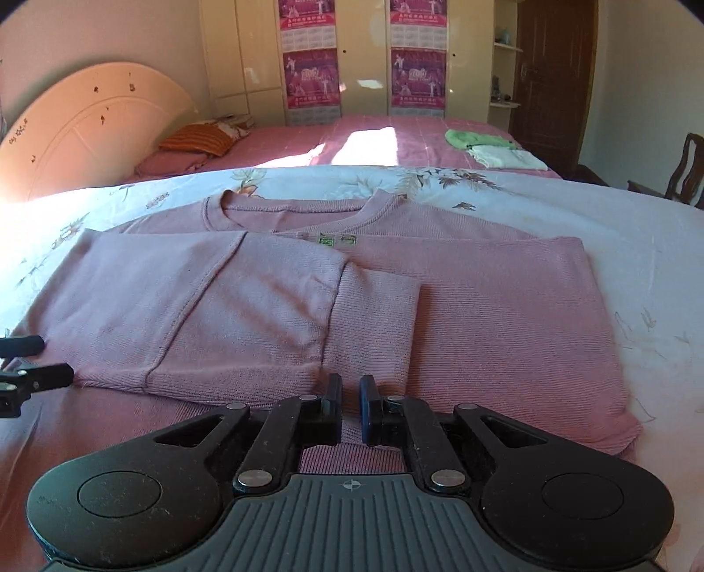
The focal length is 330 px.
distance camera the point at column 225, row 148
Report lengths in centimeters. Approx. 149 cm.
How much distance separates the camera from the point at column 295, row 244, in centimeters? Approx. 25 cm.
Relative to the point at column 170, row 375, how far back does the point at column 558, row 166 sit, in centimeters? Approx. 235 cm.
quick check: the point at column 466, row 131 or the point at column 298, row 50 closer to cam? The point at column 466, row 131.
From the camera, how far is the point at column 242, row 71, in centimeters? Approx. 184 cm.
